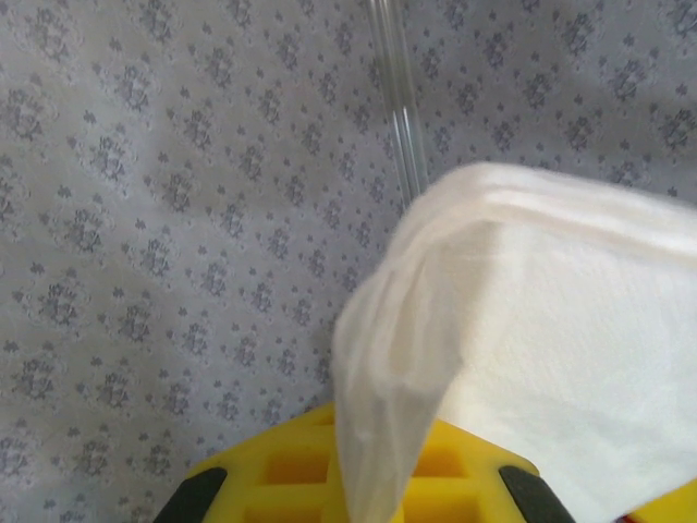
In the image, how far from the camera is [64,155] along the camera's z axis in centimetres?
45.9

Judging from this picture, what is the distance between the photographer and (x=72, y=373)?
0.50 meters

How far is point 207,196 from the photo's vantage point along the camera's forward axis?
1.896ft

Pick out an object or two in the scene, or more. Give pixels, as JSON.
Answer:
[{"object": "paper", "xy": [545, 327]}]

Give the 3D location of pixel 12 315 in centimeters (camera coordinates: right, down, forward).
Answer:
(-36.3, 5.7, 44.9)

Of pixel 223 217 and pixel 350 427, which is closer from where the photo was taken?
pixel 350 427

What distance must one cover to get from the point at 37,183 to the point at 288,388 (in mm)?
467

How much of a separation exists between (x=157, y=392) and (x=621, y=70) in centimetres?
73.9

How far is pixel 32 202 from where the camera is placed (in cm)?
44.6

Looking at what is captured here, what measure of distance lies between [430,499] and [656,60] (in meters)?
0.64

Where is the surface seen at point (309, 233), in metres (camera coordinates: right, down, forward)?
(-0.073, -0.047, 0.708)

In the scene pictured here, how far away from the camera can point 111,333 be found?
0.52m

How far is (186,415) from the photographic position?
23.89 inches

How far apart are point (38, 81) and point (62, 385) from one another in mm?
334

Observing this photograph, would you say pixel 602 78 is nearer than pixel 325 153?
Yes

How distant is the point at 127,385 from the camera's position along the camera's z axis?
54.3 centimetres

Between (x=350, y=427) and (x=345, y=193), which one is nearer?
(x=350, y=427)

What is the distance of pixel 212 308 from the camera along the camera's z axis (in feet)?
2.00
